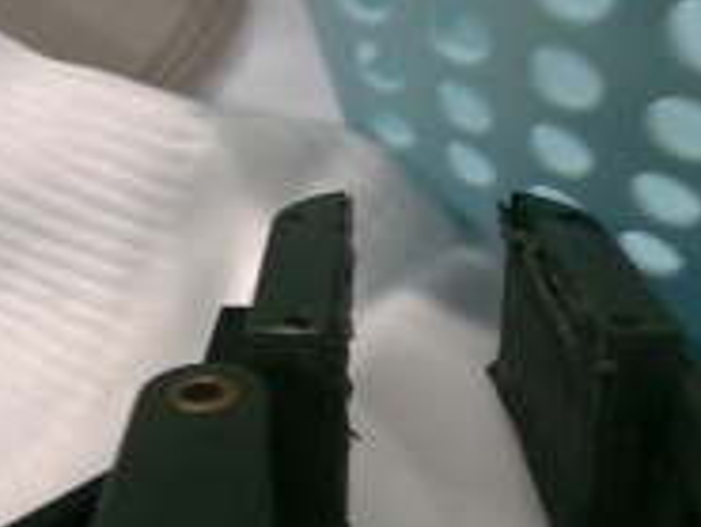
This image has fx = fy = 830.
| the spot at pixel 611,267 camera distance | 0.088 m |
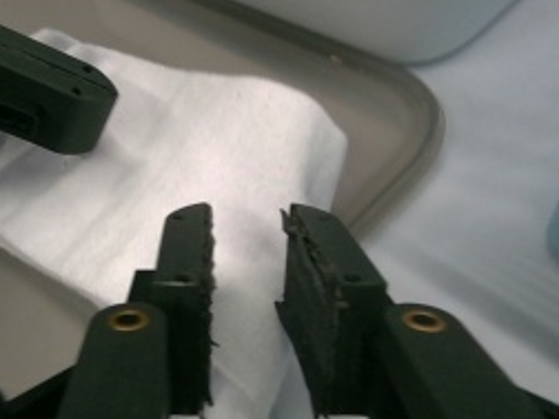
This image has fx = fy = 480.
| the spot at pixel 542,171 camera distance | 0.162 m |
